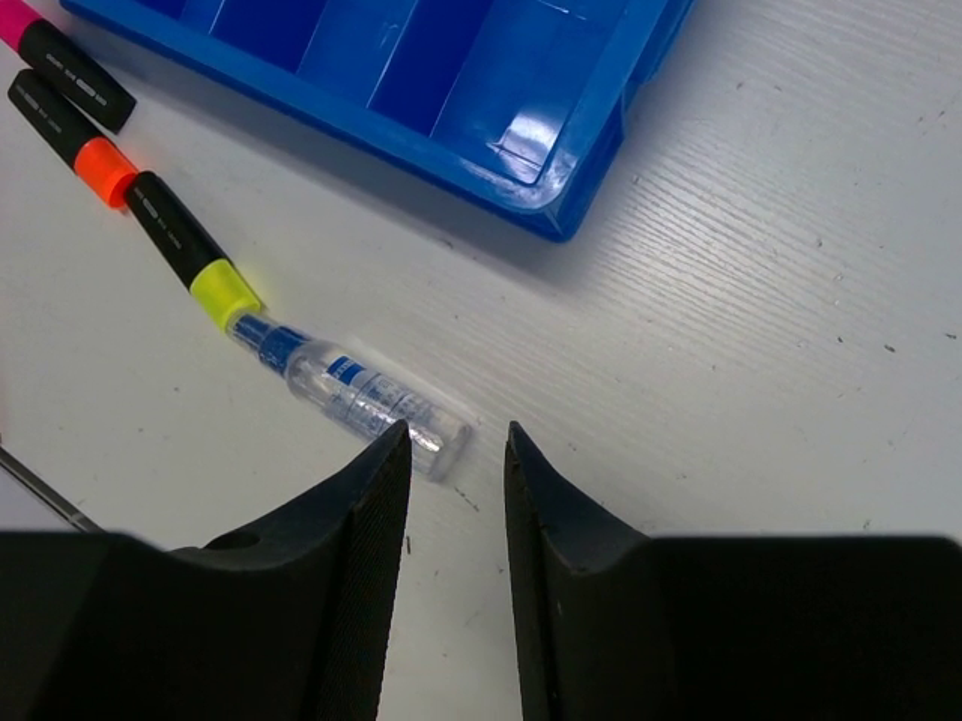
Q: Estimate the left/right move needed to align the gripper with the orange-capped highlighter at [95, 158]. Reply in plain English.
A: Maybe 21 cm left.
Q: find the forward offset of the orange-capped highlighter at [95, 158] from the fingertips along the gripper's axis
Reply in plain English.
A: Something like 21 cm.
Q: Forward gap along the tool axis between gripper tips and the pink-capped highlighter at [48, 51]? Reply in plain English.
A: The pink-capped highlighter at [48, 51]: 26 cm.
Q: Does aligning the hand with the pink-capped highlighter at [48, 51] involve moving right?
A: No.
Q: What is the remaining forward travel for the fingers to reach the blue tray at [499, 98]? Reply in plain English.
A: Estimated 19 cm.
